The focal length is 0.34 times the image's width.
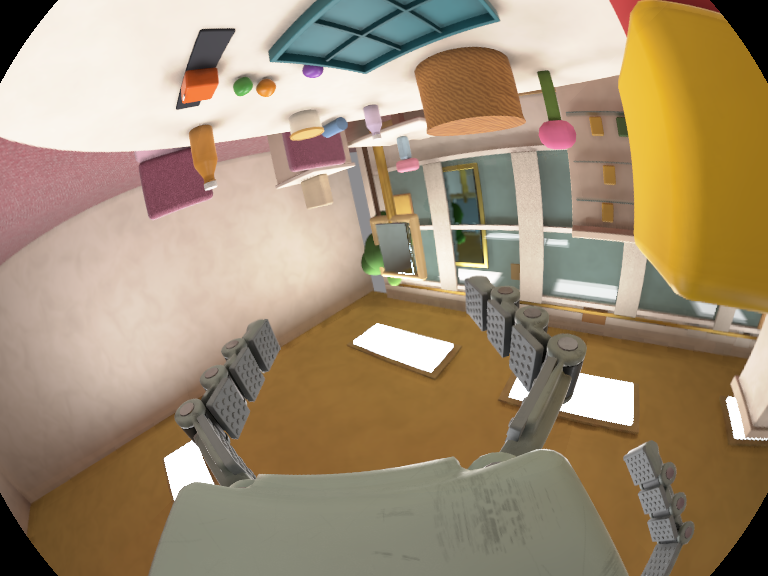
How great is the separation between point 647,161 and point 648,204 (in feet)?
0.04

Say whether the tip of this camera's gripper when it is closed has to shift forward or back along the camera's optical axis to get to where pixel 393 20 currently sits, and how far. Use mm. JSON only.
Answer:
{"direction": "forward", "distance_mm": 121}

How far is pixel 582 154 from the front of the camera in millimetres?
1711

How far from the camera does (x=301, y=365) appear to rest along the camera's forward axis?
3740mm

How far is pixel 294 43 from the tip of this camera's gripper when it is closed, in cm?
46.9

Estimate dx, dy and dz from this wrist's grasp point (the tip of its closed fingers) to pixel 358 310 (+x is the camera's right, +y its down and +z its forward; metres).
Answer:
(-0.492, 0.427, 4.982)

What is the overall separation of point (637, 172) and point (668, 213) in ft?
0.10

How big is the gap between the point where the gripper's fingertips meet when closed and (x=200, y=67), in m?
0.49

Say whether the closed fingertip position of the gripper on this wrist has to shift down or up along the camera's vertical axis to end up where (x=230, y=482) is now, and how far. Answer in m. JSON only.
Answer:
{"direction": "down", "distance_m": 0.041}

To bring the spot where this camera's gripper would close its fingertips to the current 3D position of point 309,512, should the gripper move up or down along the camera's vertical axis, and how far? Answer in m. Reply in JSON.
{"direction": "down", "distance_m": 0.021}

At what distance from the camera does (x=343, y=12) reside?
0.752 feet

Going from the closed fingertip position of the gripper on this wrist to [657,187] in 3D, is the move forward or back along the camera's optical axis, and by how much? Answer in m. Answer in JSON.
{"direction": "back", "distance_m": 0.118}

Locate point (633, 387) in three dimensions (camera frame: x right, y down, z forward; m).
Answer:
(2.714, 1.082, 1.778)

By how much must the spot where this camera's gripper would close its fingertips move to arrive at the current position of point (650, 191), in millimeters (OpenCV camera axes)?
(72, -39, -113)

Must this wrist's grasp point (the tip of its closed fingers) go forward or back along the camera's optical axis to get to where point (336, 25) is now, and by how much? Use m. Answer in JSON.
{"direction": "forward", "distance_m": 0.108}

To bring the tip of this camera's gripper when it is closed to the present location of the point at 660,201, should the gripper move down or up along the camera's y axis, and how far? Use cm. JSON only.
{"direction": "up", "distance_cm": 3.4}

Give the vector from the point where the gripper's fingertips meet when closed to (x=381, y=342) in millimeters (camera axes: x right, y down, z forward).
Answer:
(-27, 779, 3621)

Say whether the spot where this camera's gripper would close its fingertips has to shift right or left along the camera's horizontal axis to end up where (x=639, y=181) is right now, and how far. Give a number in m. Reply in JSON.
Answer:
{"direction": "right", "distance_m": 0.081}

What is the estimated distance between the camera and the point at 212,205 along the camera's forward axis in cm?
317.7
